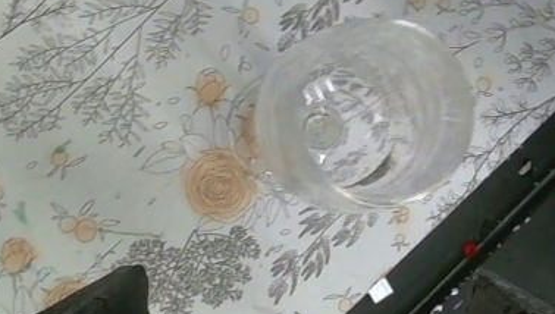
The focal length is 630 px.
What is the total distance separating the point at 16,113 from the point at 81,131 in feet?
0.11

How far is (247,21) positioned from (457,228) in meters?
0.18

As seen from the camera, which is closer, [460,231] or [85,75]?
[85,75]

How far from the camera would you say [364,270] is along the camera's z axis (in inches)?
14.83

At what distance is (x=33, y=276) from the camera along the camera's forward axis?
34.8 centimetres

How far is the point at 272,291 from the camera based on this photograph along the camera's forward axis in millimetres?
368

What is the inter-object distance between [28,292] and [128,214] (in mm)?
68

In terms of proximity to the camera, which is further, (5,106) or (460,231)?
(460,231)

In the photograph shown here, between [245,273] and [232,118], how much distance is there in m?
0.09

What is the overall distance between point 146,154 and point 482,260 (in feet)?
0.71

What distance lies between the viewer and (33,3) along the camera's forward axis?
349mm

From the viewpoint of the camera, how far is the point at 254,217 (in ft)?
1.20

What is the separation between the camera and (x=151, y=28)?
14.11 inches

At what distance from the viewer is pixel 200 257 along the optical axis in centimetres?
36.2

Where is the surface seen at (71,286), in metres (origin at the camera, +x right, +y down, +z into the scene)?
(-0.114, 0.073, 0.352)

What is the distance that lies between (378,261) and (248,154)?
101 mm

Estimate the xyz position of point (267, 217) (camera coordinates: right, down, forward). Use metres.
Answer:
(-0.005, 0.036, 0.368)

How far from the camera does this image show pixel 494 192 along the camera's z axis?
401 millimetres

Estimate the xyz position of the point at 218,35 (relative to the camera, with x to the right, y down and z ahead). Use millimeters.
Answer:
(-33, -68, 364)

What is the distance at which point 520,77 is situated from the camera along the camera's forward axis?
1.286 ft

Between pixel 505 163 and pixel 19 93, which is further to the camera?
pixel 505 163
